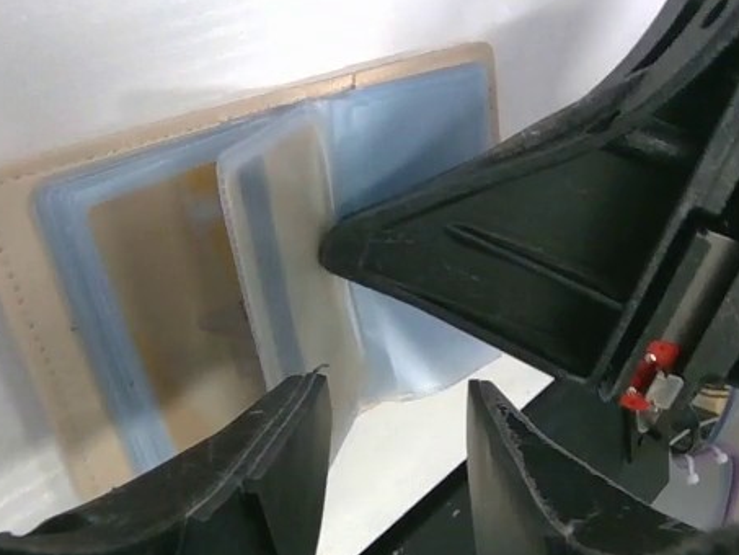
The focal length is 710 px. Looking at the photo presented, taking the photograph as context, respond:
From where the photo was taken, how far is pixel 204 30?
0.172m

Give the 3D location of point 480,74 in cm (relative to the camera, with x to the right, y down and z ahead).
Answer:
(3.7, -6.6, 23.4)

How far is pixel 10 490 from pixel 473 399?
11.2 cm

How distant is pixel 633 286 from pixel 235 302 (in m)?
0.104

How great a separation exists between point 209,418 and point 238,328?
0.026m

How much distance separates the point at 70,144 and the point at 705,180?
0.141 m

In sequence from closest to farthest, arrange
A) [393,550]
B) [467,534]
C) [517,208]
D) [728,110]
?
1. [728,110]
2. [517,208]
3. [393,550]
4. [467,534]

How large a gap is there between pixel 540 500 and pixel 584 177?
112 mm

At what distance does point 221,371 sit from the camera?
195 mm

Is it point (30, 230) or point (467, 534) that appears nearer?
point (30, 230)

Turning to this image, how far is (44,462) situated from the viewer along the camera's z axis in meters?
0.169

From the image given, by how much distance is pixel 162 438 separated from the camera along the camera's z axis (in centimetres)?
18.8

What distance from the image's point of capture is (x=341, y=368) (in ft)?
0.722

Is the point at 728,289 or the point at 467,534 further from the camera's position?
the point at 467,534

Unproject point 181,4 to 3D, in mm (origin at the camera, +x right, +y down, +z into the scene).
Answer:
(-42, -62, 167)

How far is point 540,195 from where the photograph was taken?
0.582 feet

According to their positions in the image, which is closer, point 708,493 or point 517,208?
point 517,208

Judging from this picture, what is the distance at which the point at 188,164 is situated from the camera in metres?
0.176

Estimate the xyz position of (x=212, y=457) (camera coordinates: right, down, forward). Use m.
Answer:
(-0.021, 0.024, 0.096)

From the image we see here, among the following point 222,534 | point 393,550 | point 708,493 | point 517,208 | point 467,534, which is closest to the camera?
point 222,534

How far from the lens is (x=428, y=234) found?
0.613 ft

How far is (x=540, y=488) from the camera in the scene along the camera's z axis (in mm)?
82

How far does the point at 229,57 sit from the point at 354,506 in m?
0.152
